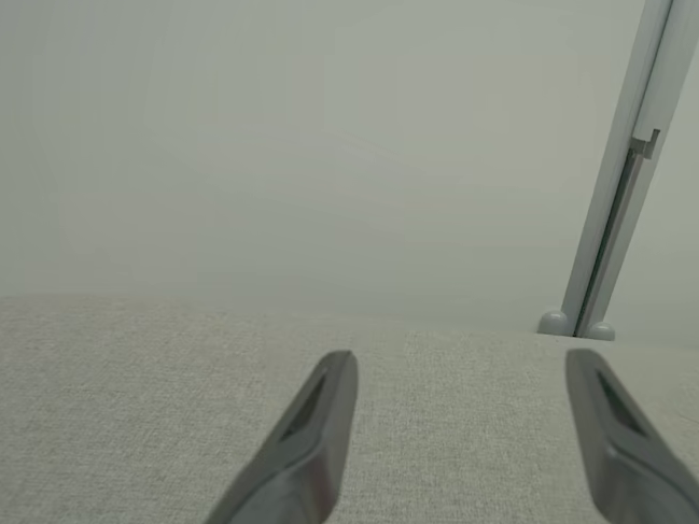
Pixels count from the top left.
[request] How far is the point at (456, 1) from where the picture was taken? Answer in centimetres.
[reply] 60.4 cm
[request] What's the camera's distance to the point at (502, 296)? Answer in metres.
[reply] 0.724 m
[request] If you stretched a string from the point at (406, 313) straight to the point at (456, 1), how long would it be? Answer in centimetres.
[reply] 39.4 cm
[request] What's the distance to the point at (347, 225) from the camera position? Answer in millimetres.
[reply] 721 mm
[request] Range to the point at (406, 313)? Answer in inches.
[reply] 29.7 in
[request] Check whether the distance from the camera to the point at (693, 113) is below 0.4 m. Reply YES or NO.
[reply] NO
